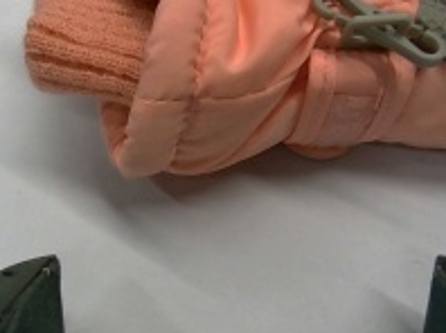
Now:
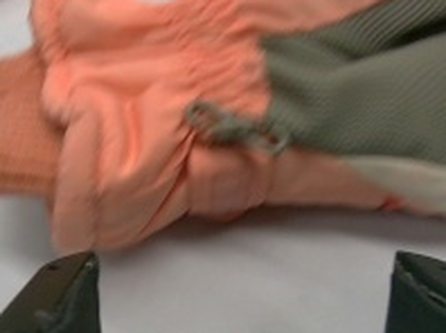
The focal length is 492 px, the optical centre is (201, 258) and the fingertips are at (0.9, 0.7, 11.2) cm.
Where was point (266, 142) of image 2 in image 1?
[417, 51]
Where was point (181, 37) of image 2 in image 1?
out of view
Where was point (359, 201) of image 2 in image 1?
out of view
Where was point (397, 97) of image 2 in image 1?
out of view
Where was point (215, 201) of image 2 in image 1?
[326, 126]
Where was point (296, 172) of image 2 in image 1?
[438, 97]
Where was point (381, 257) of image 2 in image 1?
out of view
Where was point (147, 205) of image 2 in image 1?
[246, 120]
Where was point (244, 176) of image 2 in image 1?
[375, 94]
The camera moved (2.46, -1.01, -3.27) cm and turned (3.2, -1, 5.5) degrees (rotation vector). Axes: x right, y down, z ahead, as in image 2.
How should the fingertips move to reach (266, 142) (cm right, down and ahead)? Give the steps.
Match in image 1: (417, 51)
Lens distortion: small
Without the rotation = (417, 51) rotated by (-3.2, 1, -5.5) degrees = (403, 62)
Shift in x = 403 − 266 = 137 px
Pixels from centre = 403 − 201 = 202 px
Depth = (focal length × move right − pixels from centre × move ahead) ÷ shift = (492 × 2.46 − 202 × (-3.27)) ÷ 137 = (1210.32 − (-660.54)) ÷ 137 = 1870.86 ÷ 137 = 13.7 cm
Right of the camera = (x − centre x) × depth ÷ focal length = (266 − 201) × 13.7 ÷ 492 = 1.8 cm
Down from the camera = (y − centre y) × depth ÷ focal length = (142 − 258) × 13.7 ÷ 492 = -3.2 cm
Offset = (right, down, depth) − fingertips = (1.8, -3.2, 13.7) − (0.9, 0.7, 11.2) = (0.9, -3.9, 2.5) cm
Between the fingers? no
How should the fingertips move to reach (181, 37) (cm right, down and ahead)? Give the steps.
Match in image 1: out of view, so can't triangulate
Depth by eye ≈ 14.1 cm
Right of the camera = (x − centre x) × depth ÷ focal length = (181 − 201) × 14.1 ÷ 492 = -0.6 cm
Down from the camera = (y − centre y) × depth ÷ focal length = (37 − 258) × 14.1 ÷ 492 = -6.3 cm
Offset = (right, down, depth) − fingertips = (-0.6, -6.3, 14.1) − (0.9, 0.7, 11.2) = (-1.5, -7.0, 2.9) cm
Between the fingers? no
